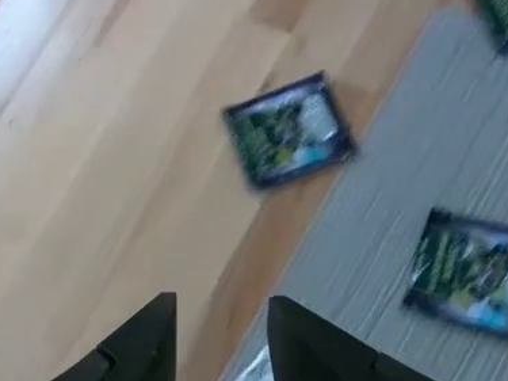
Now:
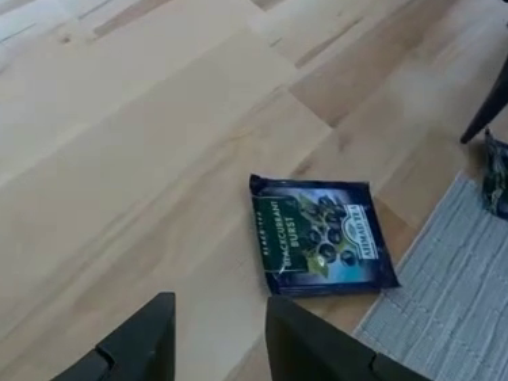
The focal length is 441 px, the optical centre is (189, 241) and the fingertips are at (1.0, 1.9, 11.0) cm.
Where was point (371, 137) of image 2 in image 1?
[329, 26]
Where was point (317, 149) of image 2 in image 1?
[278, 60]
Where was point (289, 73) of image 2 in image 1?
[244, 0]
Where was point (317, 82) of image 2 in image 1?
out of view
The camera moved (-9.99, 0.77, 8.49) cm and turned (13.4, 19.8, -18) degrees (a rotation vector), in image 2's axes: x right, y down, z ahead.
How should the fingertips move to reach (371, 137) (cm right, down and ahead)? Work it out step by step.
Same point in image 1: (329, 26)
Lens distortion: small
With the camera's turn undone = (329, 26) rotated by (-13.4, -19.8, 18) degrees = (206, 174)
Disparity in x = 206 − 371 = -165 px
Pixels from centre = 206 − 189 = 17 px
Depth = (focal length × move right − pixels from centre × move ahead) ÷ disparity = (441 × (-9.99) − 17 × 8.49) ÷ (-165) = (-4405.59 − 144.33) ÷ (-165) = -4549.92 ÷ (-165) = 27.6 cm
Right of the camera = (x − centre x) × depth ÷ focal length = (371 − 189) × 27.6 ÷ 441 = 11.4 cm
Down from the camera = (y − centre y) × depth ÷ focal length = (137 − 241) × 27.6 ÷ 441 = -6.5 cm
From the fingertips = (right, down, depth) − fingertips = (11.4, -6.5, 27.6) − (1.0, 1.9, 11.0) = (10.4, -8.4, 16.6) cm
Would the fingertips close on that exact spot? no
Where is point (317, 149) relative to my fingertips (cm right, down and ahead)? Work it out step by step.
Same point in image 1: (278, 60)
Lens distortion: small
With the camera's turn undone = (278, 60) rotated by (-13.4, -19.8, 18) degrees = (157, 184)
Disparity in x = 157 − 317 = -160 px
Pixels from centre = 157 − 189 = -32 px
Depth = (focal length × move right − pixels from centre × move ahead) ÷ disparity = (441 × (-9.99) − (-32) × 8.49) ÷ (-160) = (-4405.59 − (-271.68)) ÷ (-160) = -4133.91 ÷ (-160) = 25.8 cm
Right of the camera = (x − centre x) × depth ÷ focal length = (317 − 189) × 25.8 ÷ 441 = 7.5 cm
Down from the camera = (y − centre y) × depth ÷ focal length = (149 − 241) × 25.8 ÷ 441 = -5.4 cm
From the fingertips = (right, down, depth) − fingertips = (7.5, -5.4, 25.8) − (1.0, 1.9, 11.0) = (6.5, -7.3, 14.8) cm
Would the fingertips close on that exact spot? no
